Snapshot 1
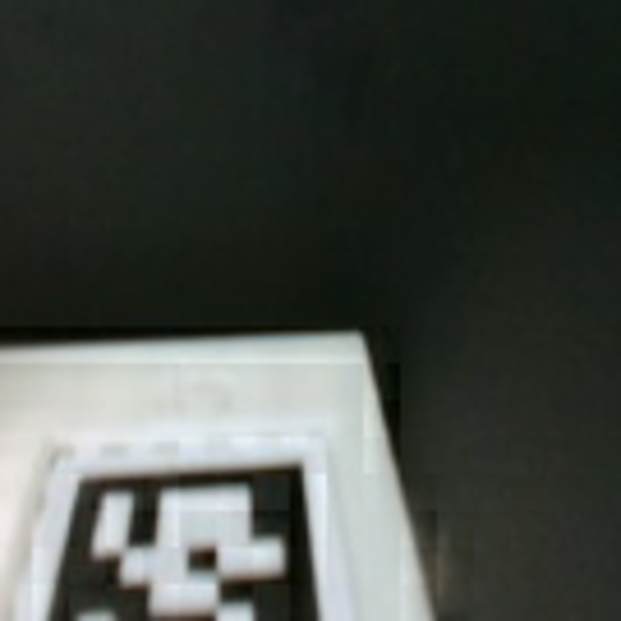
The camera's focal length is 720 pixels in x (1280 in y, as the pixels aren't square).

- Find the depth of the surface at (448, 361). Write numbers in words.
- Ninety-seven millimetres
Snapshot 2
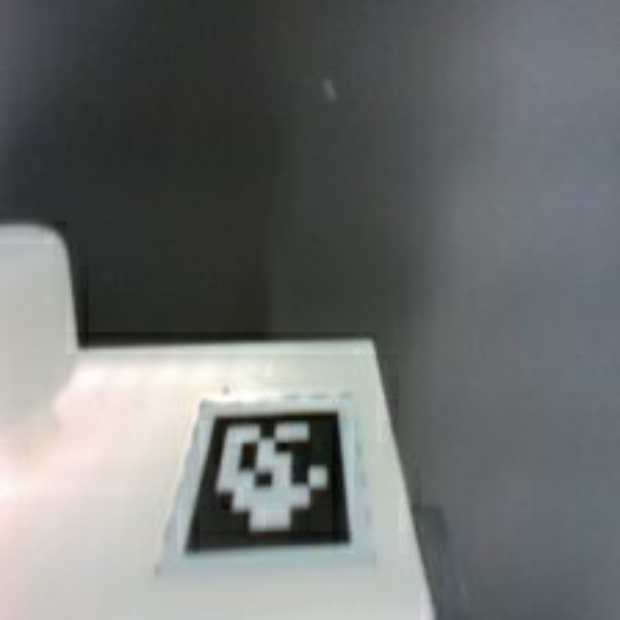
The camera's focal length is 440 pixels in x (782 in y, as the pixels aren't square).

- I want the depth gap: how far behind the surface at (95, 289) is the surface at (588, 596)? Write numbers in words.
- Thirty-five millimetres
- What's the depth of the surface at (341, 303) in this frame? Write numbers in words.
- One hundred seventeen millimetres
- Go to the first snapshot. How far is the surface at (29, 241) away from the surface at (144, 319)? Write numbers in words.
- Fifteen millimetres
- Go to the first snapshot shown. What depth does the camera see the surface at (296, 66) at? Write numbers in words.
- Eighty-eight millimetres
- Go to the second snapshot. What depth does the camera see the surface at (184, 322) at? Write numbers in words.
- One hundred thirteen millimetres
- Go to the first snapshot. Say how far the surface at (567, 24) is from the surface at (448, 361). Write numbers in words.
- Twenty-seven millimetres
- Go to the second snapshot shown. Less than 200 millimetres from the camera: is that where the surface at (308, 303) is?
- Yes
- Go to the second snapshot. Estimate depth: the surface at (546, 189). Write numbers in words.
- One hundred sixteen millimetres
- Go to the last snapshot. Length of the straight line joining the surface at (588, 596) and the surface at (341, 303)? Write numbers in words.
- One hundred three millimetres
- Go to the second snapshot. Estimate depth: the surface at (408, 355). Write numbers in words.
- One hundred twenty-two millimetres
